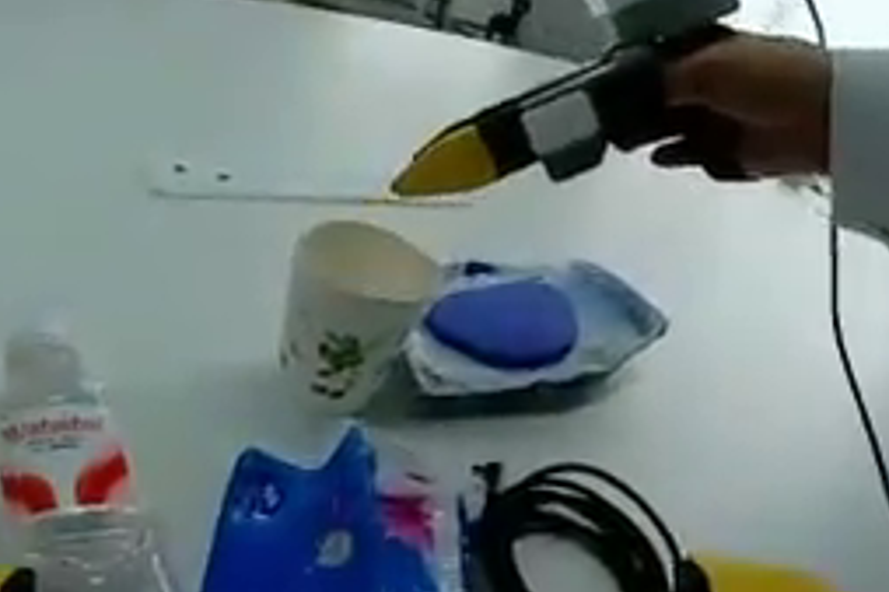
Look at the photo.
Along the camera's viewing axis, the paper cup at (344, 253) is 38 cm out.
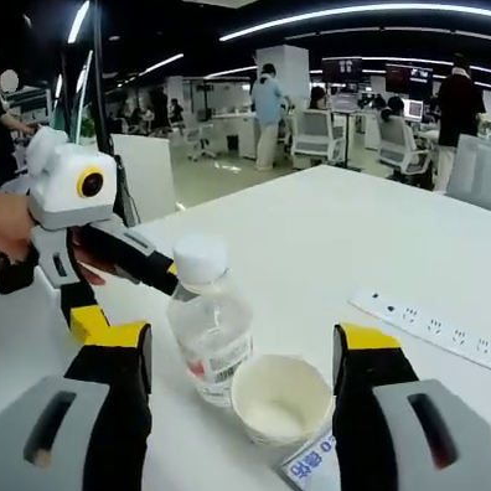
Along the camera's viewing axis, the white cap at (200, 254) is 14 cm out.
